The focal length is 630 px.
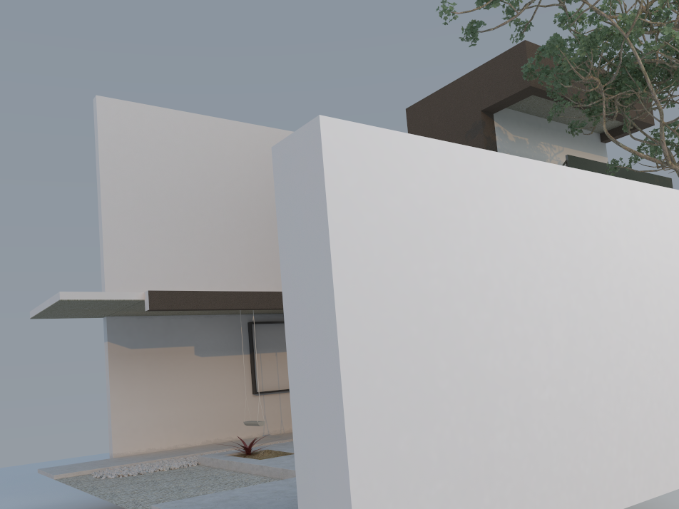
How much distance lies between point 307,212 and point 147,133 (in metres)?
8.40

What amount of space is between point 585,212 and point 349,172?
6.80 feet

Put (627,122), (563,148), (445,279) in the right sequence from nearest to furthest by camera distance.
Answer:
(445,279) → (627,122) → (563,148)

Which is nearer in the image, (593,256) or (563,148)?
(593,256)

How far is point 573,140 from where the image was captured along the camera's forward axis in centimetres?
1201

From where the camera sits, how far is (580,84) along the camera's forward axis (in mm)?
10618

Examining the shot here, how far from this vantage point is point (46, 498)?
10363 millimetres

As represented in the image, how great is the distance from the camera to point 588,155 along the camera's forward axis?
12227mm

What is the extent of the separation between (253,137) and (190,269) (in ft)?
9.61

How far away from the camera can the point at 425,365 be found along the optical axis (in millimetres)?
3312

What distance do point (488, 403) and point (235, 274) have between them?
8228mm

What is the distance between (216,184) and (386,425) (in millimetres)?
8958

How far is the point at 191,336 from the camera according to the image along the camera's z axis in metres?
10.6

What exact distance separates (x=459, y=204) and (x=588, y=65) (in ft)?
17.2

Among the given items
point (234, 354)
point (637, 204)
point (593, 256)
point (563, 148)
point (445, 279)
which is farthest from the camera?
point (563, 148)

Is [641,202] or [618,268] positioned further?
[641,202]

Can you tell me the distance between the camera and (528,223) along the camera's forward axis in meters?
4.06

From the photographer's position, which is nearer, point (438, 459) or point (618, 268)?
point (438, 459)

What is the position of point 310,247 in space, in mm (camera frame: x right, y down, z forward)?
(-148, -33, 3240)

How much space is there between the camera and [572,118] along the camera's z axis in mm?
11696

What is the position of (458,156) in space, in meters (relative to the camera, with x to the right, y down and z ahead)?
(0.70, -0.58, 3.78)

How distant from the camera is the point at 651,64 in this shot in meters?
8.05

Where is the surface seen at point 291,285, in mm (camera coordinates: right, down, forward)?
(-258, 167, 3379)
